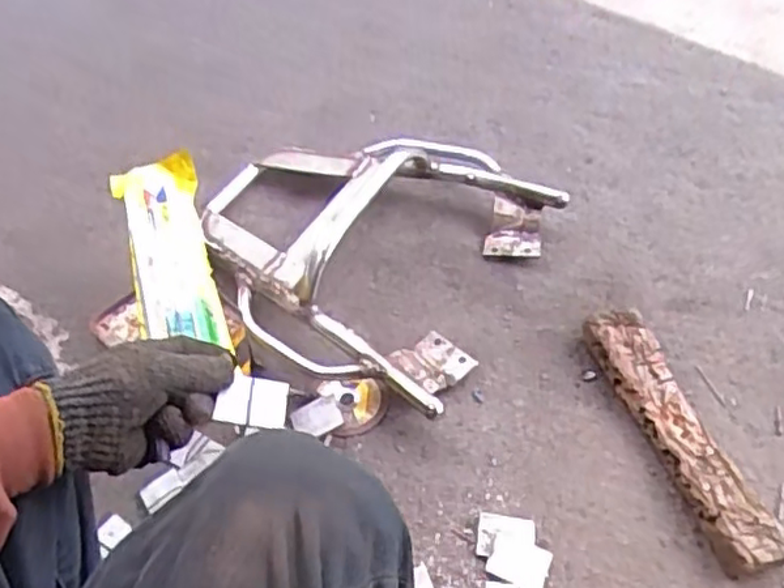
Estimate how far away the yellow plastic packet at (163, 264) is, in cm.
81.5
